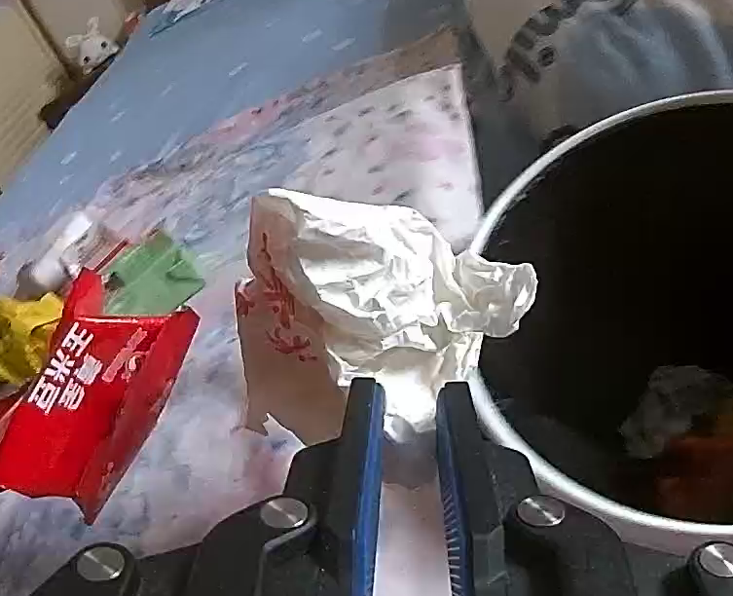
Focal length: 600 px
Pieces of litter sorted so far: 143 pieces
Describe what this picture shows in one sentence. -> A black and blue gripper is at a crumpled white paper bag with red writing, beside a round bin with a white rim and some colourful wrappers on a patterned cloth.
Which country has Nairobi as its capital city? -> Nairobi is the capital of Kenya.
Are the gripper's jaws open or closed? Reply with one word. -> Open
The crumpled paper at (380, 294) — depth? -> Estimated at 0.134 m.
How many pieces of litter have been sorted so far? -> So far, 143 pieces of litter have been sorted.
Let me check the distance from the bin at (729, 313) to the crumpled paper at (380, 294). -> Just about 0.253 m.
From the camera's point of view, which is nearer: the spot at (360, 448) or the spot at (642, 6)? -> The spot at (360, 448) is closer.
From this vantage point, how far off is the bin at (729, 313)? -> Roughly 0.291 m from the viewpoint.
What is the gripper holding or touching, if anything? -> A crumpled white paper bag
